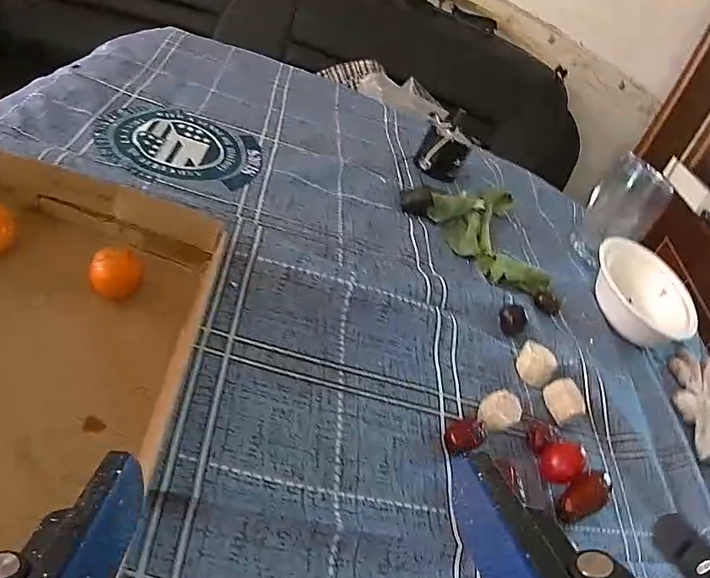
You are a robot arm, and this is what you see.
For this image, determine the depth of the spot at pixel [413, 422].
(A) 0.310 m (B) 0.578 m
A
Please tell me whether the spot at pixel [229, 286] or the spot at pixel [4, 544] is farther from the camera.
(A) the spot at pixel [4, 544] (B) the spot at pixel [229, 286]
B
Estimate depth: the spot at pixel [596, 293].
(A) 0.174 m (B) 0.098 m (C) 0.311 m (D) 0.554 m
D
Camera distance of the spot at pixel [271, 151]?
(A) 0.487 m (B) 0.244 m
A
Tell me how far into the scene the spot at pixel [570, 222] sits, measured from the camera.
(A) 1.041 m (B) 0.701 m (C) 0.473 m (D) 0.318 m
B
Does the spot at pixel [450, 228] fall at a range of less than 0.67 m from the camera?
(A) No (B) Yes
B
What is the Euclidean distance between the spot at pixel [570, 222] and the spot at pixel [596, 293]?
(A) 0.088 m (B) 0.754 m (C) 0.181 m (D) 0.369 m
C
